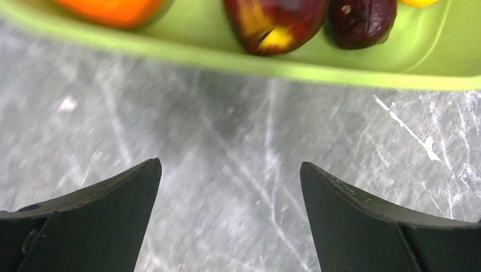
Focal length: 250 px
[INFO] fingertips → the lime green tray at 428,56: 197 millimetres.
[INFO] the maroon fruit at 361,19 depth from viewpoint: 178 millimetres.
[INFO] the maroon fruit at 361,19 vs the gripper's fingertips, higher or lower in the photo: Higher.
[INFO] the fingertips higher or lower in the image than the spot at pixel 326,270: Higher.
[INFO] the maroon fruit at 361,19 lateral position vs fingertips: Right by 94 millimetres.
